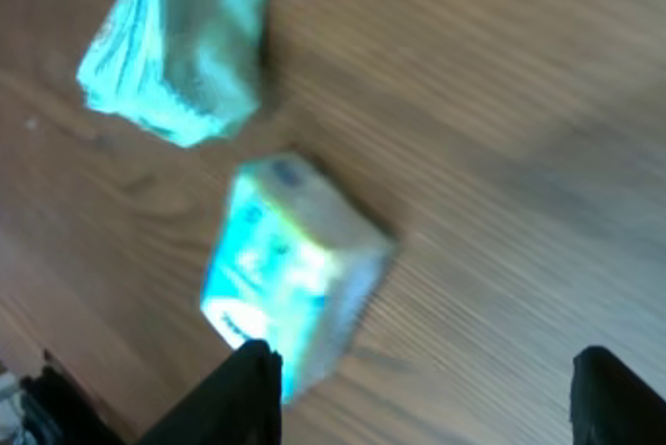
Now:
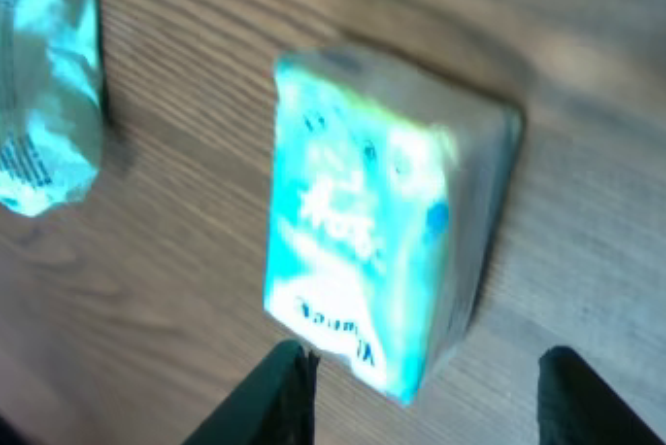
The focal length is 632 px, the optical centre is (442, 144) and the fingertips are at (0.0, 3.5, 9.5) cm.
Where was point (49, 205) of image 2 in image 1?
[204, 137]
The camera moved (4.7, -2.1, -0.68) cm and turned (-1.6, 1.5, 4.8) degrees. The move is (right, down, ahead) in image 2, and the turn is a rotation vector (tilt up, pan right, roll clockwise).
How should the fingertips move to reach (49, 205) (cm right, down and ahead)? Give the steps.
In image 1: (204, 137)
Lens distortion: small
Corrected for the turn = (204, 137) rotated by (1.6, -1.5, -4.8) degrees = (184, 140)
Shift in x = 184 - 49 = 135 px
Pixels from centre = 184 - 442 = -258 px
Depth = (focal length * move right - pixels from centre * move ahead) / shift = (632 * 4.7 - (-258) * (-0.68)) / 135 = (2970.4 - 175.44) / 135 = 2794.96 / 135 = 20.7 cm
Right of the camera = (x - centre x) * depth / focal length = (49 - 442) * 20.7 / 632 = -12.9 cm
Down from the camera = (y - centre y) * depth / focal length = (205 - 144) * 20.7 / 632 = 2.0 cm
From the fingertips = (right, down, depth) - fingertips = (-12.9, 2.0, 20.7) - (0.0, 3.5, 9.5) = (-12.9, -1.5, 11.2) cm
Between the fingers? no
